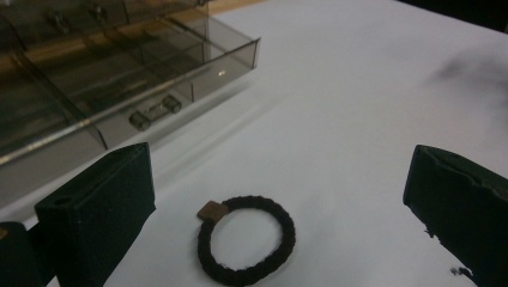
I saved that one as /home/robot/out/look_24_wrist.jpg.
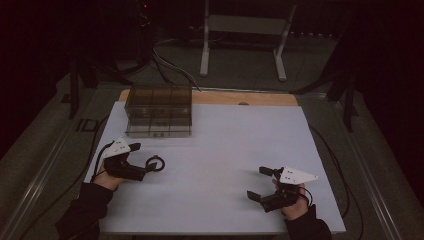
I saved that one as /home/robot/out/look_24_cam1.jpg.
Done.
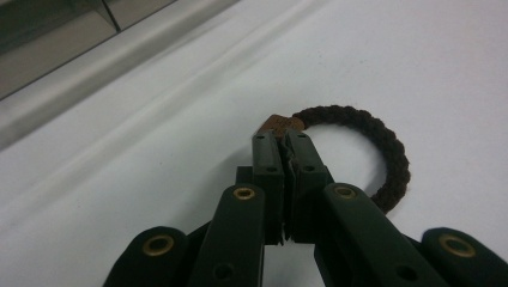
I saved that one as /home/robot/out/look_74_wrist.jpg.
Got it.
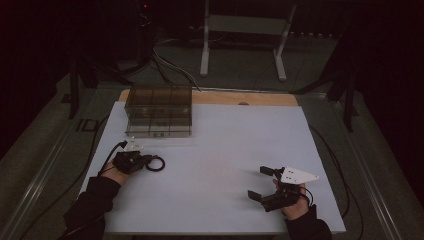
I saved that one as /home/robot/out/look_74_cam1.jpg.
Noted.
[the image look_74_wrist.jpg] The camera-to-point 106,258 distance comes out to 10.3 centimetres.
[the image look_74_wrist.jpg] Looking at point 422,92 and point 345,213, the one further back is point 422,92.
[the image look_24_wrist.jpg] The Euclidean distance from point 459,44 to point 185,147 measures 45.5 centimetres.
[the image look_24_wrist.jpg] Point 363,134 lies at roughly 24.8 centimetres from the camera.
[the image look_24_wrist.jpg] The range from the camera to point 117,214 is 6.8 centimetres.
